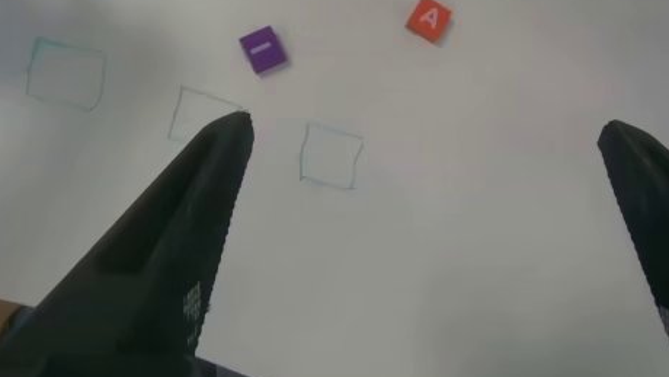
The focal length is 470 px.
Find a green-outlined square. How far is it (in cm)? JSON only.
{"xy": [45, 44], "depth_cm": 38.8}
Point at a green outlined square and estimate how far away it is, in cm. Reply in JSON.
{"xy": [51, 72], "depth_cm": 38.7}
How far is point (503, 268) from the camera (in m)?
0.42
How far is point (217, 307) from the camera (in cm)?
38.8
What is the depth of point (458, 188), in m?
0.42
